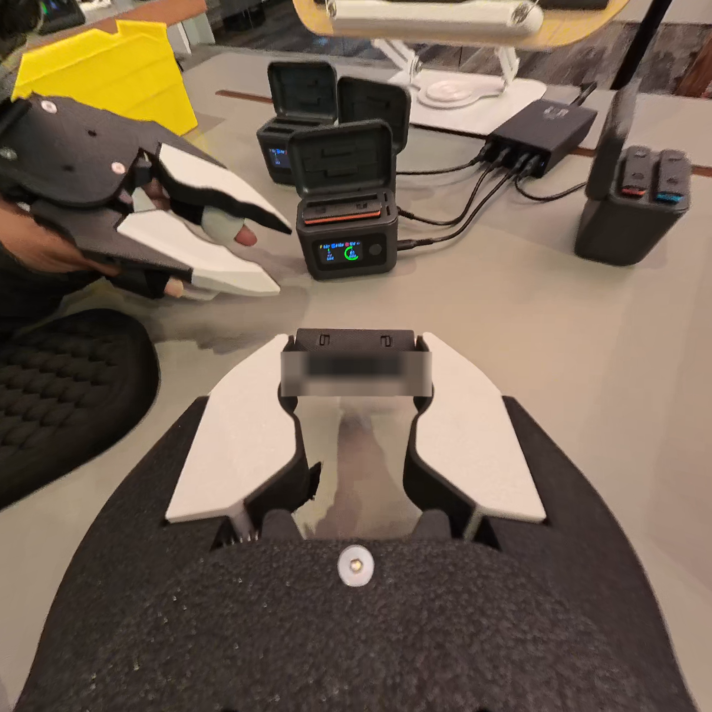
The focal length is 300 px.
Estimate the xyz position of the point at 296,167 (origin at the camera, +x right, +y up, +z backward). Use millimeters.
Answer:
(-46, 145, -230)

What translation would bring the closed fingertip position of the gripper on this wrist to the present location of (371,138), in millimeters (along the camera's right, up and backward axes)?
(11, 150, -75)

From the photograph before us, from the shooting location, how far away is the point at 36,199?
15.6 cm

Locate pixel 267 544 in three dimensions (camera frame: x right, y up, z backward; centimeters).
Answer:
(-1.5, -3.3, -5.2)

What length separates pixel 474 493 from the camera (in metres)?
0.06

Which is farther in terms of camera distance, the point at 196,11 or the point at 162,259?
the point at 196,11

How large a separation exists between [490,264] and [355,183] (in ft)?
0.43

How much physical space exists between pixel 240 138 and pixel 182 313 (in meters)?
0.32

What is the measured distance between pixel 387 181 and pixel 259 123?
0.33 metres

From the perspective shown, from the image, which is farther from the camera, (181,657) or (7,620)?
(7,620)

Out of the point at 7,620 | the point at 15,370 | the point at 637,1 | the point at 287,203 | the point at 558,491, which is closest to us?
the point at 558,491

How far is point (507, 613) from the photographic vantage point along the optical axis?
0.04 meters

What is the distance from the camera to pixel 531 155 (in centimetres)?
29.8

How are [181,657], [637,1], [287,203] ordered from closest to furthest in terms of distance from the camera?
[181,657] < [287,203] < [637,1]

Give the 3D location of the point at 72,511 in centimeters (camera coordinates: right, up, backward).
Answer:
(-16.9, -9.2, -17.8)

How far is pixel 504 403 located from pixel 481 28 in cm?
35.9

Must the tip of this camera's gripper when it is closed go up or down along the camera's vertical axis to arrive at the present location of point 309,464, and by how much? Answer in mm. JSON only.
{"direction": "down", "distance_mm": 74}

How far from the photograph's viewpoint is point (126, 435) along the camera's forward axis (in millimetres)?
200

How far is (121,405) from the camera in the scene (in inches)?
7.70

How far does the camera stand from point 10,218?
168 millimetres

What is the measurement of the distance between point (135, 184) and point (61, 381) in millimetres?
141

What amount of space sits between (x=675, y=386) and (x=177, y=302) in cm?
36.7

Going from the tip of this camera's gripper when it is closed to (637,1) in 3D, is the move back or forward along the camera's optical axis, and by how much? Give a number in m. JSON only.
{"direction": "forward", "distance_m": 2.175}

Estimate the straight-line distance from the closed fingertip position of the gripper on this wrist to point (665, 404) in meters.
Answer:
0.19

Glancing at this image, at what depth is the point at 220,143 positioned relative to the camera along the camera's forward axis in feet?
1.37

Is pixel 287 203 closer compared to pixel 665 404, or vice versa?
pixel 665 404

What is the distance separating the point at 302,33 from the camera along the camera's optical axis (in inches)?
120.58
